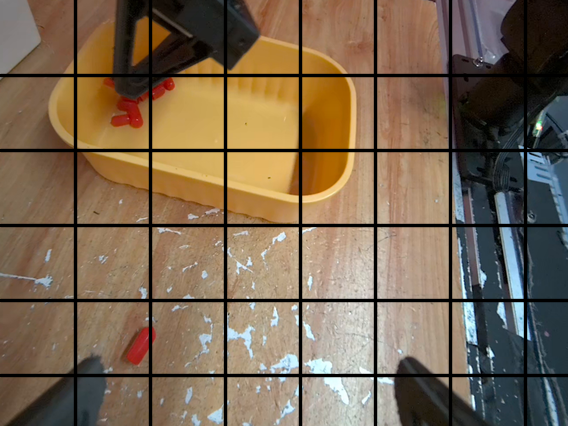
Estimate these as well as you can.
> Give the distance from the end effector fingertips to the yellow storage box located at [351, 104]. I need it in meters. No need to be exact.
Around 0.23m to the yellow storage box located at [351, 104].
